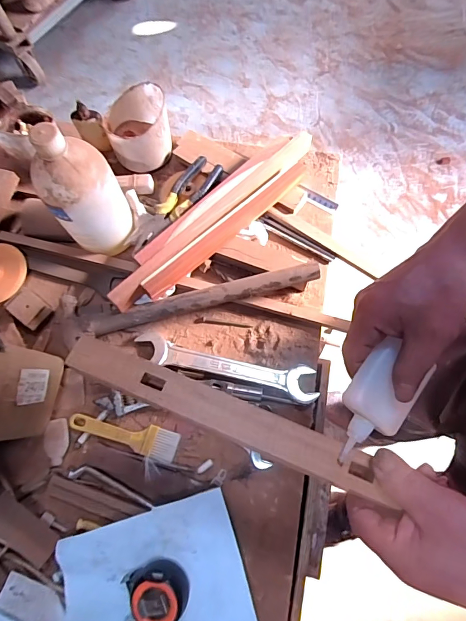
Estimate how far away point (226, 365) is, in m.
0.524
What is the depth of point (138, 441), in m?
0.496
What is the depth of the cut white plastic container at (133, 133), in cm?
60.9
